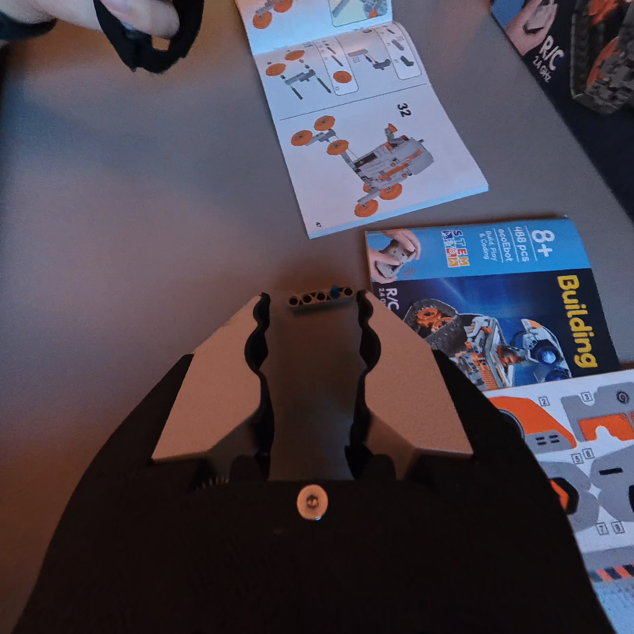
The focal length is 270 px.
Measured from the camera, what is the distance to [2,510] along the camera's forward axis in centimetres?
13.5

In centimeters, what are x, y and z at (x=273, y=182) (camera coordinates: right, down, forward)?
(-3.1, -9.5, 18.7)

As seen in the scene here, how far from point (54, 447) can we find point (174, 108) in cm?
24.8

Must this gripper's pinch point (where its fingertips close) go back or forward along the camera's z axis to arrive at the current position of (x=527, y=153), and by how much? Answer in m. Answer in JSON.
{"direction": "forward", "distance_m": 0.031}

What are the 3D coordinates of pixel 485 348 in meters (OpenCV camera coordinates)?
(0.092, 0.017, 0.145)

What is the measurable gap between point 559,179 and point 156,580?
0.869 ft

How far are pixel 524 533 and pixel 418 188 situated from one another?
18.3 centimetres

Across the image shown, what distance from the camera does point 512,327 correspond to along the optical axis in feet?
0.482

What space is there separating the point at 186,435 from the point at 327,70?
10.53 inches

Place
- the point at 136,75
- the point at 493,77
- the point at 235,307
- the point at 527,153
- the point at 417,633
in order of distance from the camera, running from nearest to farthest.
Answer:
the point at 417,633 → the point at 235,307 → the point at 527,153 → the point at 493,77 → the point at 136,75

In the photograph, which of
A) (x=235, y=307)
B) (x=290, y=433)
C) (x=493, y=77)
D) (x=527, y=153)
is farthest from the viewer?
(x=493, y=77)

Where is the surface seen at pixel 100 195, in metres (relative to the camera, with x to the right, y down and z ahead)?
(-0.155, -0.087, 0.191)

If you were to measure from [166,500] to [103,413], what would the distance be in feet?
0.421

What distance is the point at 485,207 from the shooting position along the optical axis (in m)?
0.174

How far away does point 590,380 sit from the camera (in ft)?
0.451

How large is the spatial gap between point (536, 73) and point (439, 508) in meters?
0.302

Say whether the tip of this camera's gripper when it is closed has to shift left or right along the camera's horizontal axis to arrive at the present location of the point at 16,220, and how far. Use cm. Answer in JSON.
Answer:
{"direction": "left", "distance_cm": 21.0}

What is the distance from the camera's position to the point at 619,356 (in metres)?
0.142

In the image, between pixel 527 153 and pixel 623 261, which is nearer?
pixel 623 261

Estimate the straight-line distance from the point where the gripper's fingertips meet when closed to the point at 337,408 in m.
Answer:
0.065

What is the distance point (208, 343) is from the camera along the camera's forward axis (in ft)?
0.317

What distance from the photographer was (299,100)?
0.203 meters

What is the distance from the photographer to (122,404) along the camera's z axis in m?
0.148

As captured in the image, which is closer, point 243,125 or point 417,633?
point 417,633

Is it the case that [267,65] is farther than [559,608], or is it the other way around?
[267,65]

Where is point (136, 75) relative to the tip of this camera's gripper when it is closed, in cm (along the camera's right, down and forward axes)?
(-15.2, -19.2, 7.3)

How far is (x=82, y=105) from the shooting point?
21.8cm
